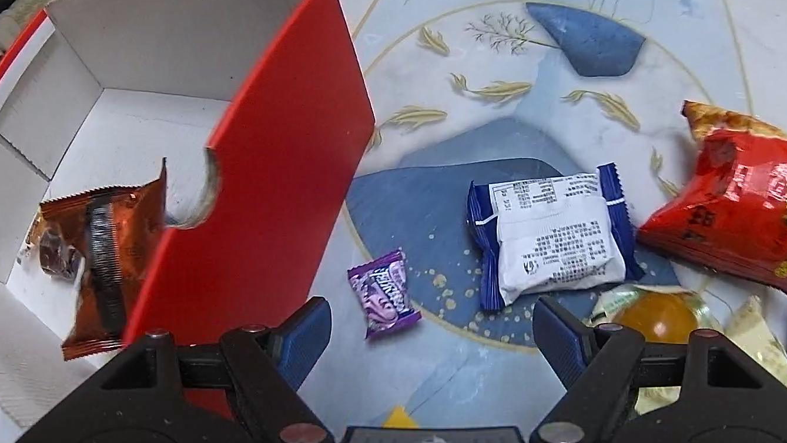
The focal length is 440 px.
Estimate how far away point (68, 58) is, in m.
0.257
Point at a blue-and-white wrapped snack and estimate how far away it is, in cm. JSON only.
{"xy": [552, 235], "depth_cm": 19.8}
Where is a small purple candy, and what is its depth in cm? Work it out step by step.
Position in the image: (384, 286)
Opposite edges: (360, 303), (407, 287)
Apparent size = sqrt((407 - 360)^2 + (303 - 287)^2) = 50 px
Real size ≈ 2.3 cm
Distance from the camera = focal length * real size / apparent size = 440 * 2.3 / 50 = 20.2 cm
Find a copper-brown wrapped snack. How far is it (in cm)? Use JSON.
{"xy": [107, 261], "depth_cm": 15.8}
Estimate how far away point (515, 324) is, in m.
0.197
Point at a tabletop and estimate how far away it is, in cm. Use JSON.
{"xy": [643, 2], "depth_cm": 29.4}
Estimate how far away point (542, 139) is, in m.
0.242
